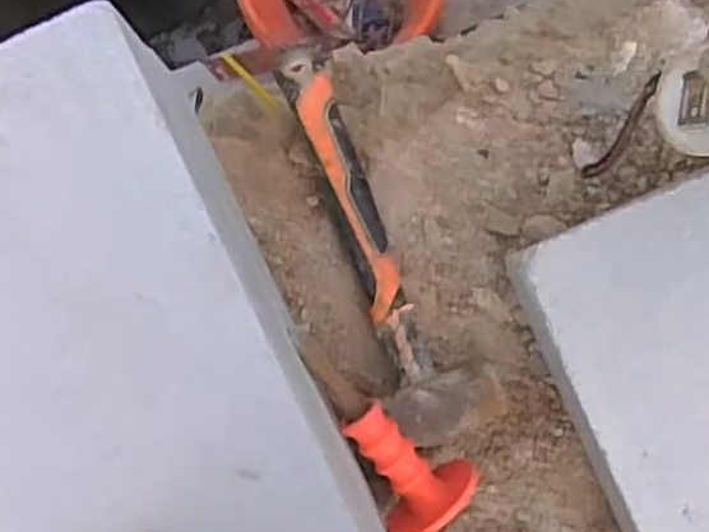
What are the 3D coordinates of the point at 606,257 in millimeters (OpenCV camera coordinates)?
(160, -6, 562)

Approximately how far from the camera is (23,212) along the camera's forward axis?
0.506m

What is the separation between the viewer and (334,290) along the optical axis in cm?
71.2

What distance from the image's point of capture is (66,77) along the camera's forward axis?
0.512 m

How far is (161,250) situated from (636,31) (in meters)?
0.409

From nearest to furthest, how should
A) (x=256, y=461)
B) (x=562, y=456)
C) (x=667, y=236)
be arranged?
(x=256, y=461)
(x=667, y=236)
(x=562, y=456)

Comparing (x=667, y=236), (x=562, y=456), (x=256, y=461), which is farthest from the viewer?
(x=562, y=456)

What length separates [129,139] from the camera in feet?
1.663

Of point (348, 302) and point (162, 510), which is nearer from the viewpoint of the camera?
point (162, 510)

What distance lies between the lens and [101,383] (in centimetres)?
50.6

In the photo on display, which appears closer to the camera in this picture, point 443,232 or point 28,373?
point 28,373

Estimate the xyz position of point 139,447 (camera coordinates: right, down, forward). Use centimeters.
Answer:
(-11.9, 10.0, 50.0)

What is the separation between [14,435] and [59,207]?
0.131 meters

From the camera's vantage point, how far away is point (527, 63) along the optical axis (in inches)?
27.35

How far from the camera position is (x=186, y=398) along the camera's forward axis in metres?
0.496

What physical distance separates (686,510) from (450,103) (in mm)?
339

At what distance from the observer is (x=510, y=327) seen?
2.264ft

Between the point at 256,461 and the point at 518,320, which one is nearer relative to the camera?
the point at 256,461

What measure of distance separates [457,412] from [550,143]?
21.8 centimetres

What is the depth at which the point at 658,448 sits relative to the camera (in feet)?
1.852

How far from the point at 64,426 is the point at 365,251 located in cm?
26.1

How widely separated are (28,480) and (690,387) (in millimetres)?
404

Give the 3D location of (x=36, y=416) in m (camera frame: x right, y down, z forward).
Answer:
(-0.179, 0.085, 0.509)
